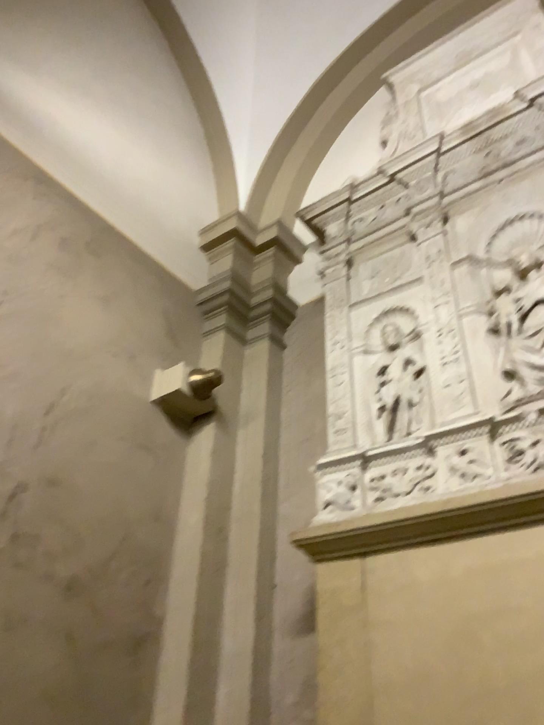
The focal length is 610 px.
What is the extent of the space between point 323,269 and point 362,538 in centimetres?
171

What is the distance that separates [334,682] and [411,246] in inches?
83.1

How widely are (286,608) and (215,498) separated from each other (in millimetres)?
616

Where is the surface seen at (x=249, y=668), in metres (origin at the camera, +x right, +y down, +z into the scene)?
(-0.10, 1.32, 2.61)

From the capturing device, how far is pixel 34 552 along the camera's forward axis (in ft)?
7.66

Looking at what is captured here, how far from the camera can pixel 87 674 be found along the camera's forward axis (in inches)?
93.0

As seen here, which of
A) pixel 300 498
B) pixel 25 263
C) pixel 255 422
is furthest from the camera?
pixel 255 422

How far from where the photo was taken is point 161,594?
2.77 metres

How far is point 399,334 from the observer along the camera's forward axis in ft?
9.78

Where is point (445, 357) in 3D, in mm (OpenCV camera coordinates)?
(772, -17, 2738)

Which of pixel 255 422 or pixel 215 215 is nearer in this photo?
pixel 255 422

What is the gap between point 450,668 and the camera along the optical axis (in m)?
2.03

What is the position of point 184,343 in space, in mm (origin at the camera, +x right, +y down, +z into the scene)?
(-513, -104, 3510)

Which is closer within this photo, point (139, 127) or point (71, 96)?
point (71, 96)

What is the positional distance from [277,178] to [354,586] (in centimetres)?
297

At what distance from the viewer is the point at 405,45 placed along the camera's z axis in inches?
171

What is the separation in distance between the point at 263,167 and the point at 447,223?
167cm

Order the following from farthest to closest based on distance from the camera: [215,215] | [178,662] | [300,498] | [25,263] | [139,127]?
[215,215]
[139,127]
[300,498]
[25,263]
[178,662]

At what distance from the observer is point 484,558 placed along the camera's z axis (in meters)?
2.14

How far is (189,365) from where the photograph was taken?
3.43 m

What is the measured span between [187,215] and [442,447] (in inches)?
93.2

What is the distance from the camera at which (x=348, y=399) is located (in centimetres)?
293
